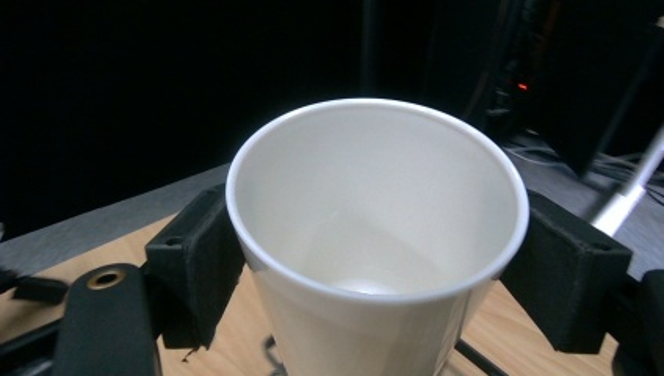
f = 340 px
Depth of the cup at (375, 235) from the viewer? Roughly 14.1 cm.
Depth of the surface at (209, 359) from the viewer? Roughly 29.4 cm.
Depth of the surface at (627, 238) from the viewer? Roughly 132.7 cm.
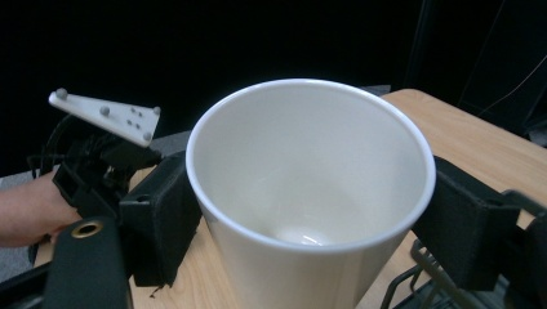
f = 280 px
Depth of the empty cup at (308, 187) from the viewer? Roughly 13.2 cm.
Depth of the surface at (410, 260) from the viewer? Roughly 25.4 cm.
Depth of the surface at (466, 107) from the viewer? Roughly 133.2 cm.
